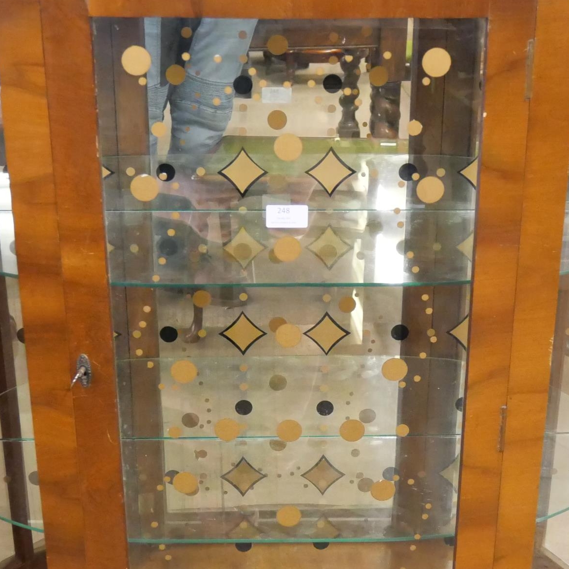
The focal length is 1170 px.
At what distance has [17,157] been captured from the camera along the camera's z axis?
1258 mm

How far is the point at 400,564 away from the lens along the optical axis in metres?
1.55

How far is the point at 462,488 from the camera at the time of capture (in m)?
1.40

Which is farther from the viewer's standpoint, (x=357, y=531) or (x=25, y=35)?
(x=357, y=531)

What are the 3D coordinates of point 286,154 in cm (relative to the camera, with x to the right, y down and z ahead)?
(0, -14, 133)

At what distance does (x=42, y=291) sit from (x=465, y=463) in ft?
1.75

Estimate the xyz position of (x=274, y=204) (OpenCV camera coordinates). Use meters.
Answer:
(-0.01, -0.09, 1.37)

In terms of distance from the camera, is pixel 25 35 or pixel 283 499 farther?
pixel 283 499

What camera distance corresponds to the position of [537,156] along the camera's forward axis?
1.26m

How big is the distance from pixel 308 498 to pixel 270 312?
0.89ft

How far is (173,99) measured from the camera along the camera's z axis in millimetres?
1273

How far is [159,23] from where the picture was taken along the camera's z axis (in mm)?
1217

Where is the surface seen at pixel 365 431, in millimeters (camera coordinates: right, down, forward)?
(104, 188, 1490)

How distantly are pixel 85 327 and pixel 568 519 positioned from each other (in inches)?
28.4

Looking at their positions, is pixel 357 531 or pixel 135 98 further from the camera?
pixel 357 531

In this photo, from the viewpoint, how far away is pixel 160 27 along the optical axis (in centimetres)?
122

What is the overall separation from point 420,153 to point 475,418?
0.32m

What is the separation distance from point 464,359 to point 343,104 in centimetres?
33

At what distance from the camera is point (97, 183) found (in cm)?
126

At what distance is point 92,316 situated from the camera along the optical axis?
131cm

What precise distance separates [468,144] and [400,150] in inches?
3.5
